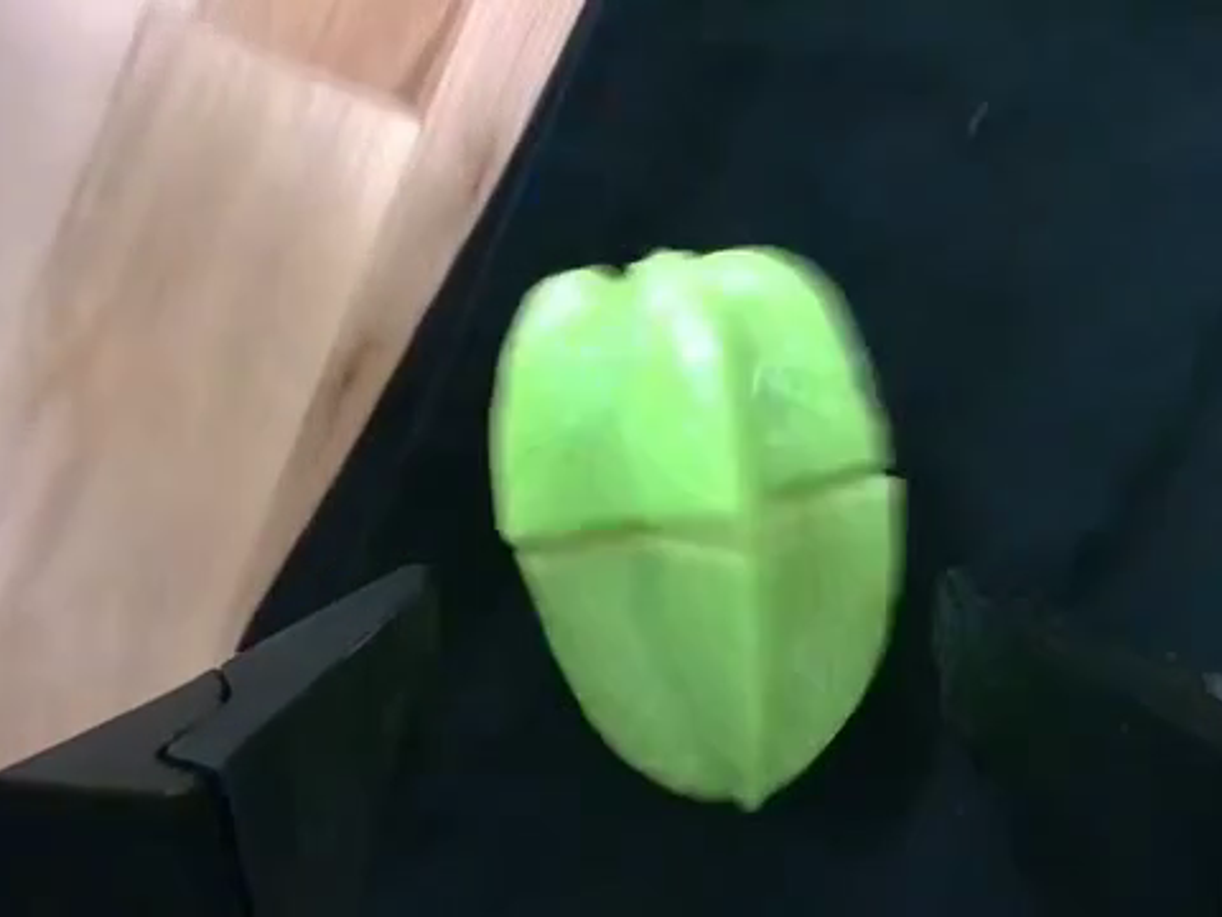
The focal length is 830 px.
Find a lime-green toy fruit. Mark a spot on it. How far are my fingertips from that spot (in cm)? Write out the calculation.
Where the fingertips would meet: at (703, 609), depth ≈ 11.0 cm
Lime-green toy fruit: at (696, 510), depth ≈ 9.5 cm
Ahead = object depth − fingertip depth = 9.5 − 11.0 = -1.5 cm
Right of the fingertips ≈ -0.2 cm
Down from the fingertips ≈ -1.4 cm
Distance = √(ahead² + right² + down²) = √((-1.5)² + (-0.2)² + (-1.4)²) = 2.1 cm
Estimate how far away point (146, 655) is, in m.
0.129
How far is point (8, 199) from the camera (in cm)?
12.3
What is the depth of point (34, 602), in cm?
12.7
